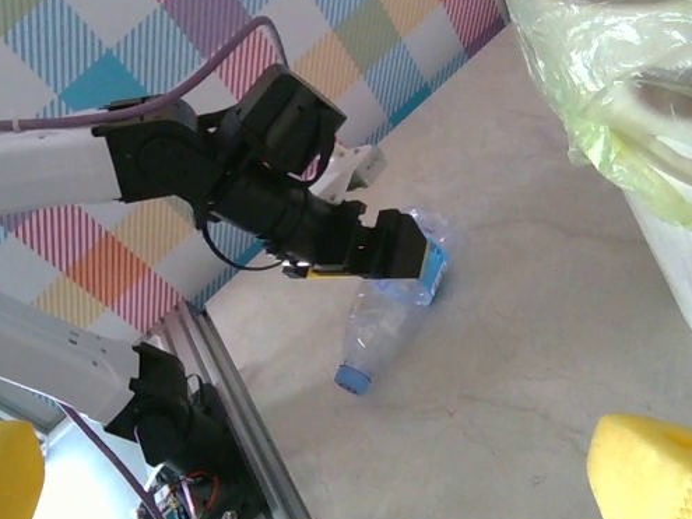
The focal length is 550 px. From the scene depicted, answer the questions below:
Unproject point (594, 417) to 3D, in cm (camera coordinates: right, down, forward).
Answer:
(18.0, 11.5, 41.6)

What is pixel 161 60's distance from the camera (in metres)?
0.696

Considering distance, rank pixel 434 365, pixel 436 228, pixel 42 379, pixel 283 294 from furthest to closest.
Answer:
1. pixel 283 294
2. pixel 436 228
3. pixel 434 365
4. pixel 42 379

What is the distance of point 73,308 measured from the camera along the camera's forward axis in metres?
0.770

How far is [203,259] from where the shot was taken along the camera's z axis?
33.05 inches

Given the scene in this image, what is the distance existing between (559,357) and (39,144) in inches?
16.68

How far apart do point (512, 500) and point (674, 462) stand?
37.0cm

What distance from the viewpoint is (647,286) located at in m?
0.459

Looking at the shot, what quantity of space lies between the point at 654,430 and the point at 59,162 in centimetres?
37.6

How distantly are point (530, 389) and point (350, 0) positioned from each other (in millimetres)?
601

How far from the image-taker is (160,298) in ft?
2.727

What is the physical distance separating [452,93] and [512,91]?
0.335 feet

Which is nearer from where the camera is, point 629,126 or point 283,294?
point 629,126

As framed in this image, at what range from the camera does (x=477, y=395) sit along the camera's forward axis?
18.78 inches

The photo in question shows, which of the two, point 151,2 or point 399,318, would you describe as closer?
point 399,318

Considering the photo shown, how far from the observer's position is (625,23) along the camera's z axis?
0.193 meters

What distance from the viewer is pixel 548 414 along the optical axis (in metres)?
0.435

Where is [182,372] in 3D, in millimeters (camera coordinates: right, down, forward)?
(-164, 114, 544)

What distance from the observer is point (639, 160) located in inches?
9.13

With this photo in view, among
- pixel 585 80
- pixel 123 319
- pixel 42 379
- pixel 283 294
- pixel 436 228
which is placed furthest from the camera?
pixel 123 319

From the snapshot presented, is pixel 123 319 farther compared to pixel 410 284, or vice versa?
pixel 123 319

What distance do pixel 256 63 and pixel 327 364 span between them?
0.435 metres

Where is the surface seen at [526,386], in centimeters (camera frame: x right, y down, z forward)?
(14.5, 10.3, 45.9)
